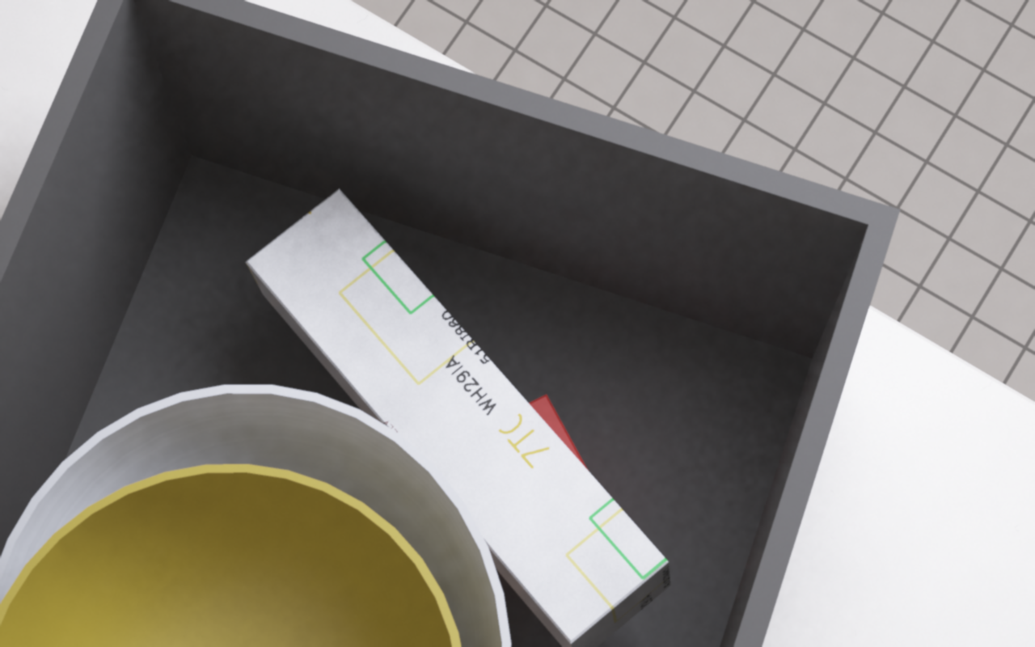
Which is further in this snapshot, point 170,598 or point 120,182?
point 120,182

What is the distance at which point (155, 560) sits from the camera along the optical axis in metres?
0.826

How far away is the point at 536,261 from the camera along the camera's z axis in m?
0.978

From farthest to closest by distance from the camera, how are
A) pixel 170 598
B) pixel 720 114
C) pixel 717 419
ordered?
pixel 720 114 → pixel 717 419 → pixel 170 598

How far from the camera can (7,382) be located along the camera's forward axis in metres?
0.853

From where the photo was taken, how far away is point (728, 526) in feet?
3.124

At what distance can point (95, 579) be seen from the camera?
0.815m

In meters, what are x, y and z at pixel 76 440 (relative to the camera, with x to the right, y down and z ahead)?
(-0.185, 0.049, 0.964)

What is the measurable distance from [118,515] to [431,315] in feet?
0.514

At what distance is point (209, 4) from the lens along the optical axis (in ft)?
2.757

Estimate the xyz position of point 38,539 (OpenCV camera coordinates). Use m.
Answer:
(-0.172, 0.077, 0.827)

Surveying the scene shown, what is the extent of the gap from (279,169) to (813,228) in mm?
255

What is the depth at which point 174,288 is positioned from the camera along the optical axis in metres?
0.984

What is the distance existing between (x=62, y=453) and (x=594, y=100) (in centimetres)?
100.0

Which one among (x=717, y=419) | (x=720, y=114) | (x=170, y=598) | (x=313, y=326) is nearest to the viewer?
(x=170, y=598)

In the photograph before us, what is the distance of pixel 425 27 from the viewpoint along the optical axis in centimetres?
191.3

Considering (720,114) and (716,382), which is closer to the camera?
(716,382)

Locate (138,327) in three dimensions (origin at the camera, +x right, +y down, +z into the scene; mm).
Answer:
(-161, 2, 979)

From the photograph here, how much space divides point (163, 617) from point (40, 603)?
5.4 cm

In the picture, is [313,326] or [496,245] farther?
[496,245]

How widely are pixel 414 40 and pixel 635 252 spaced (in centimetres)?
16.6

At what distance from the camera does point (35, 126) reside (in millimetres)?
1009

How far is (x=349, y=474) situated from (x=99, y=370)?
183 mm
